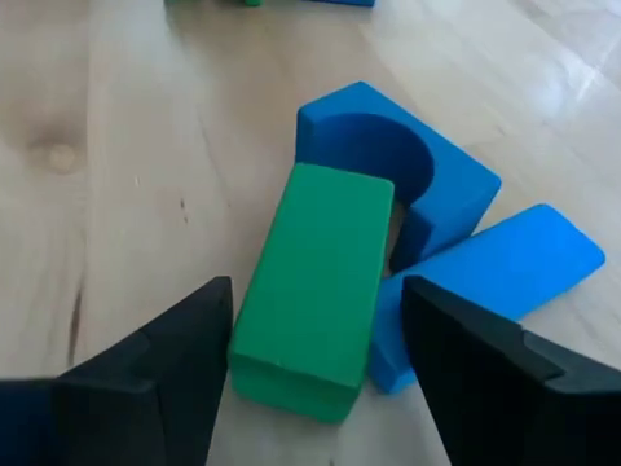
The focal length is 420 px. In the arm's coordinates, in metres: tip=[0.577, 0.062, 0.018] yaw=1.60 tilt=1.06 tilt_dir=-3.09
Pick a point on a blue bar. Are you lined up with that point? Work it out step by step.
Blue bar: pixel (488, 280)
Going straight down, the gripper lands at: (315, 303)
Offset right in the picture ≈ 0.046 m
Offset up in the picture ≈ 0.006 m
Picture right, in the arm's axes = (cos(yaw), sin(yaw)) = (cos(1.60), sin(1.60)) = (-0.029, 1.000)
Picture up, in the arm's axes = (-sin(yaw), cos(yaw)) = (-1.000, -0.029)
Move = offset right × picture right + offset up × picture up = 0.046 × (-0.029, 1.000) + 0.006 × (-1.000, -0.029) = (-0.007, 0.046) m
New position = tip + move = (0.577, 0.062) + (-0.007, 0.046) = (0.570, 0.108) m
Distance to move = √((-0.007)² + 0.046²) = 0.047 m
Lined up (within 0.02 m)? 0.047 ≥ 0.02, so no
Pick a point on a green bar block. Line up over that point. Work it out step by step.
Green bar block: pixel (313, 280)
Going straight down, the gripper lands at: (315, 303)
Offset right in the picture ≈ -0.001 m
Offset up in the picture ≈ -0.003 m
Picture right, in the arm's axes = (cos(yaw), sin(yaw)) = (cos(1.60), sin(1.60)) = (-0.029, 1.000)
Picture up, in the arm's axes = (-sin(yaw), cos(yaw)) = (-1.000, -0.029)
Move = offset right × picture right + offset up × picture up = -0.001 × (-0.029, 1.000) + (-0.003) × (-1.000, -0.029) = (0.003, -0.001) m
New position = tip + move = (0.577, 0.062) + (0.003, -0.001) = (0.580, 0.061) m
Distance to move = √(0.003² + (-0.001)²) = 0.003 m
Already lined up (within 0.02 m)? 0.003 < 0.02, so yes
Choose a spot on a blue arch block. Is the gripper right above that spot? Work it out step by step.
Blue arch block: pixel (399, 163)
Going straight down, the gripper lands at: (315, 303)
Offset right in the picture ≈ 0.029 m
Offset up in the picture ≈ 0.047 m
Picture right, in the arm's axes = (cos(yaw), sin(yaw)) = (cos(1.60), sin(1.60)) = (-0.029, 1.000)
Picture up, in the arm's axes = (-sin(yaw), cos(yaw)) = (-1.000, -0.029)
Move = offset right × picture right + offset up × picture up = 0.029 × (-0.029, 1.000) + 0.047 × (-1.000, -0.029) = (-0.048, 0.028) m
New position = tip + move = (0.577, 0.062) + (-0.048, 0.028) = (0.529, 0.090) m
Distance to move = √((-0.048)² + 0.028²) = 0.056 m
Lined up (within 0.02 m)? 0.056 ≥ 0.02, so no
